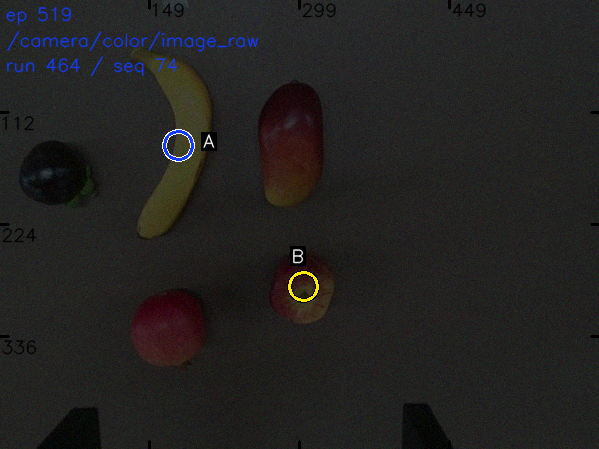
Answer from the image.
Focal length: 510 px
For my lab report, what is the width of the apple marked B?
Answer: I'd put it at 0.062 m.
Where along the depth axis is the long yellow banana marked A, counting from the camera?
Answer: It's about 0.500 m away.
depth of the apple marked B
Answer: Depth: 0.517 m.
